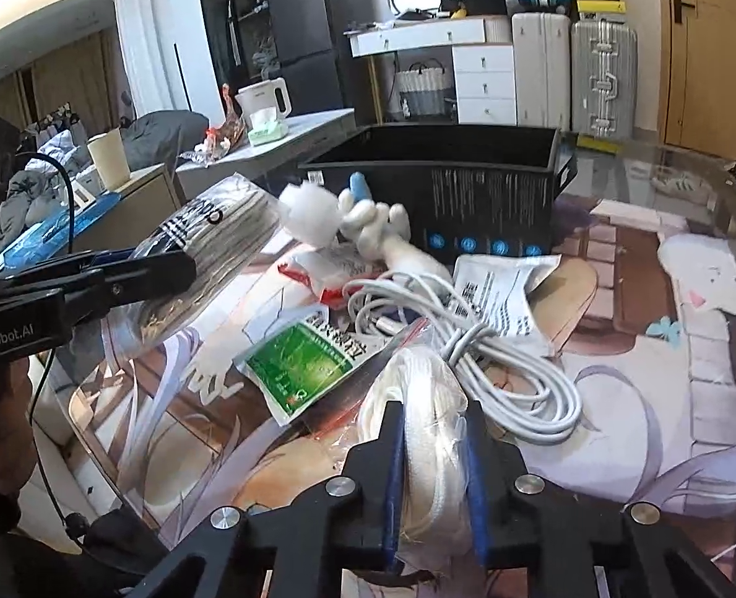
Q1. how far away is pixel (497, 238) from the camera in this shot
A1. Roughly 22.8 centimeters from the viewpoint.

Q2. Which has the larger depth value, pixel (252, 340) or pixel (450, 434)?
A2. Pixel (252, 340) is more distant.

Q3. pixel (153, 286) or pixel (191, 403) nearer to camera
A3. Pixel (153, 286).

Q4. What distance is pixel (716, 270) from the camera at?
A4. Looks like 19.7 centimeters.

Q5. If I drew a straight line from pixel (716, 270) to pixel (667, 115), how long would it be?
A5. It comes to 236.5 centimeters.

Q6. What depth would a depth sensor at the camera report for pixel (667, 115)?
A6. It's roughly 159.5 centimeters from the lens.

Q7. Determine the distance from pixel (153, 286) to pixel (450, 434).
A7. Roughly 13.9 centimeters.

